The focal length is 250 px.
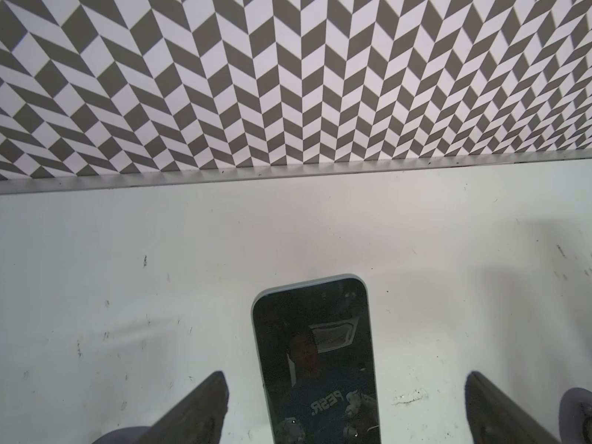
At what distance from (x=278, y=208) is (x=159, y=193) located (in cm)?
15.4

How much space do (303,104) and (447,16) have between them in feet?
0.580

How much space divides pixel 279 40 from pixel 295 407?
0.304 metres

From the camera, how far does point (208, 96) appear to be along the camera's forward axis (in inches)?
12.38

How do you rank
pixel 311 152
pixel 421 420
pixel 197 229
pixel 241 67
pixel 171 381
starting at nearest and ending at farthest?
pixel 421 420
pixel 171 381
pixel 241 67
pixel 197 229
pixel 311 152

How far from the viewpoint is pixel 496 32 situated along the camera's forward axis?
0.264m

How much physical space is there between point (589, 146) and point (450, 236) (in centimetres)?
41.8

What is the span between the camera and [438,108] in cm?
34.1

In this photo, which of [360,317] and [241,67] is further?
[241,67]

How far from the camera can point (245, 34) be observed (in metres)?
0.267

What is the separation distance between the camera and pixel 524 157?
1.358 feet

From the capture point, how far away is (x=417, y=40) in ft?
0.893

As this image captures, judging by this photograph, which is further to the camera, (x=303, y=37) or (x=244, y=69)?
(x=244, y=69)

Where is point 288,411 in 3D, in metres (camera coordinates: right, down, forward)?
(-0.004, 0.115, 0.155)

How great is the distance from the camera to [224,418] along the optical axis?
0.293ft

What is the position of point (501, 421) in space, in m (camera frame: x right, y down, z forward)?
(0.060, 0.055, 0.059)

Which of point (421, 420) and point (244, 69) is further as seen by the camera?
point (244, 69)

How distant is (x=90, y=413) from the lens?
0.252 meters

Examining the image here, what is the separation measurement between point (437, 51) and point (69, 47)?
1.186ft

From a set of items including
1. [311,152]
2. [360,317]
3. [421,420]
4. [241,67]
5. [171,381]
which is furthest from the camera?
[311,152]

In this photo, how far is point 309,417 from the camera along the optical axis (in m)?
0.158

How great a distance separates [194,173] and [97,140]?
10.2cm

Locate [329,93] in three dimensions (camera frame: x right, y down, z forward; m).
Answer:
(0.046, -0.147, 0.317)
